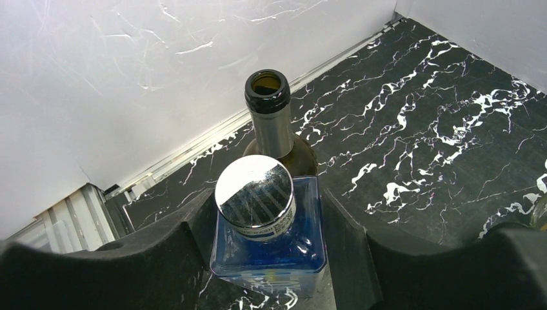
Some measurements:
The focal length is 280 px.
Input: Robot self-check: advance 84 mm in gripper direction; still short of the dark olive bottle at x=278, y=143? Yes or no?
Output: No.
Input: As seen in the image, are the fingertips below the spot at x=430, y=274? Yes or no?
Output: No.
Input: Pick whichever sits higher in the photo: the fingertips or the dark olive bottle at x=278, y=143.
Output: The dark olive bottle at x=278, y=143.
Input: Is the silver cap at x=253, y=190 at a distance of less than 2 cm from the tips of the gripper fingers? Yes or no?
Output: No.
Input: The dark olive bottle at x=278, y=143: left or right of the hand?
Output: Right.
